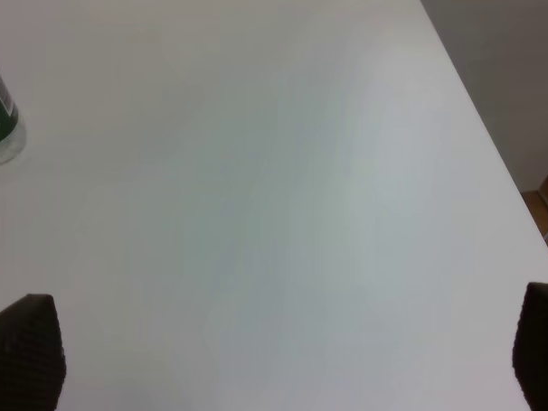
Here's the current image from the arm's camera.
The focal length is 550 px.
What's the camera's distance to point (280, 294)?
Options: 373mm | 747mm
373mm
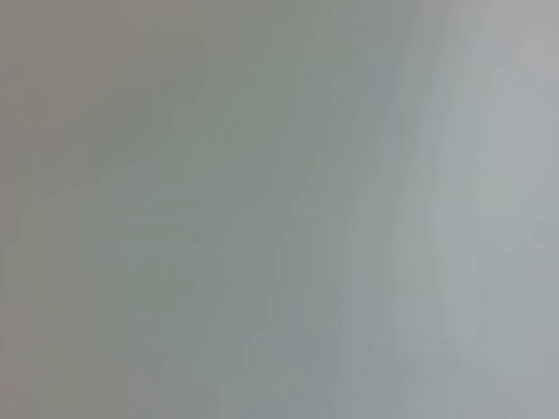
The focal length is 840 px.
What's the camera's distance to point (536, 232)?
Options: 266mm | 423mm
423mm
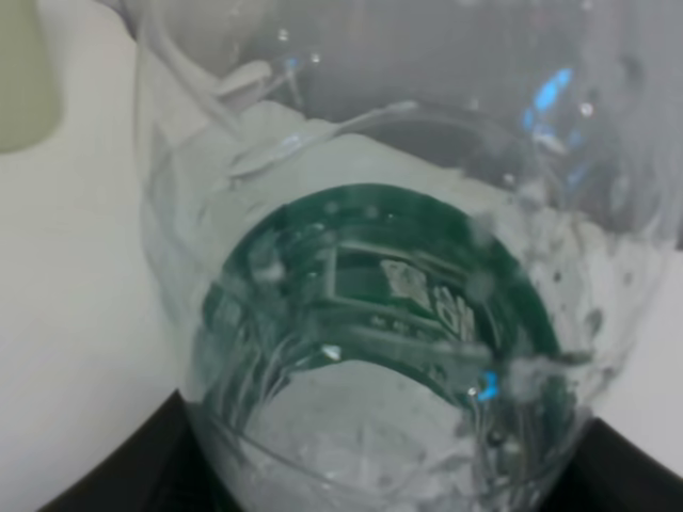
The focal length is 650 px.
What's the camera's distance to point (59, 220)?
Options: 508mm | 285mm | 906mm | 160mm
285mm
